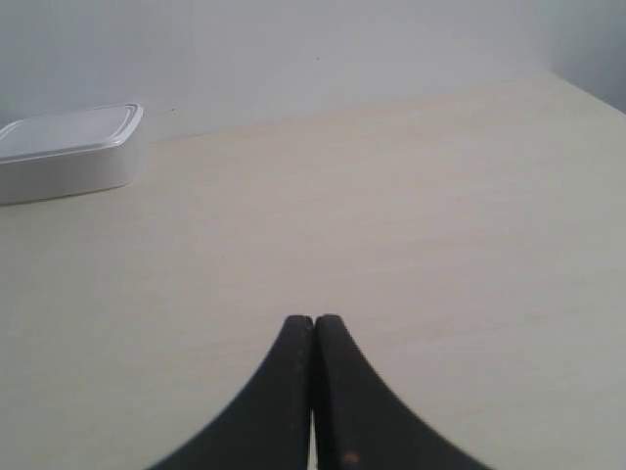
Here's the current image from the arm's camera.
* **pixel of the container:** (67, 151)
